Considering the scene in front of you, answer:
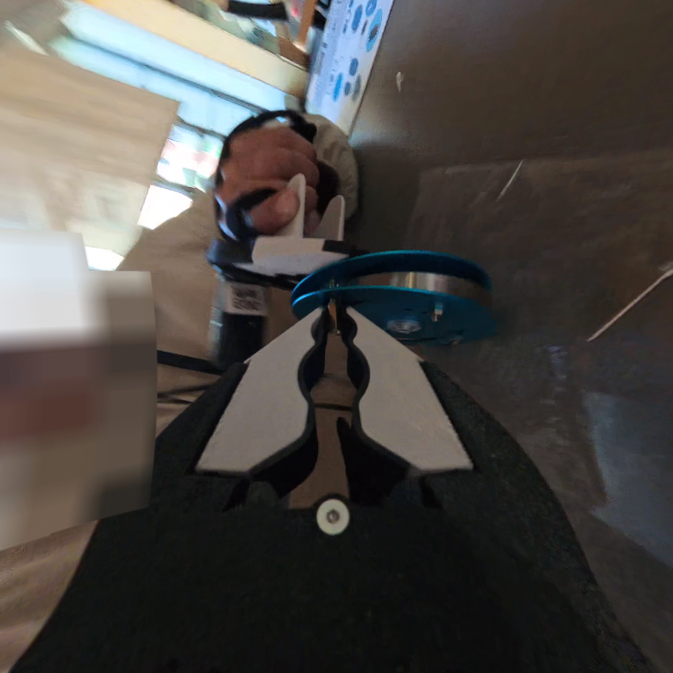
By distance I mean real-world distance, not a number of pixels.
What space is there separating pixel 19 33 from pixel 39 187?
1885mm

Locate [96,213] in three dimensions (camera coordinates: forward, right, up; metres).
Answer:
(2.381, -2.024, 1.033)

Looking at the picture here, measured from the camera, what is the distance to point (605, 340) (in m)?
0.125

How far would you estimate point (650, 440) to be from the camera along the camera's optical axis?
4.34 inches

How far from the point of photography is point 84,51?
10.445ft

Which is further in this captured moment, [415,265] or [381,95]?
[381,95]

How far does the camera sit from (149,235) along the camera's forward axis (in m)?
0.384

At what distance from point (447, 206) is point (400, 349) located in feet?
0.565

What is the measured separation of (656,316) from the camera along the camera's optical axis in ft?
0.366

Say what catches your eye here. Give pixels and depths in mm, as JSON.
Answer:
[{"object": "small metal pin", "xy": [334, 315], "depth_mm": 135}, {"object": "silver metal cylinder", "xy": [429, 283], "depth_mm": 125}, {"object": "disc", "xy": [400, 313], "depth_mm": 145}]

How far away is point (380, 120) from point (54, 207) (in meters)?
3.049

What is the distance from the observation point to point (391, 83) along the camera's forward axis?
0.319m

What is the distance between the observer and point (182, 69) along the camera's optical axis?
3.626 meters

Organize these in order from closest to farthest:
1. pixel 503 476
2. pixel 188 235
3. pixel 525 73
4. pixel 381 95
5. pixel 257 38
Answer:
pixel 503 476, pixel 525 73, pixel 381 95, pixel 188 235, pixel 257 38

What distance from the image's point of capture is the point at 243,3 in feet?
3.828

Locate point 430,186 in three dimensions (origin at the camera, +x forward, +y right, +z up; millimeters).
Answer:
(241, 80, 128)

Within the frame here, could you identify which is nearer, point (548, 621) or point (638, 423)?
point (548, 621)

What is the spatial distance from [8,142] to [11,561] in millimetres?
3355
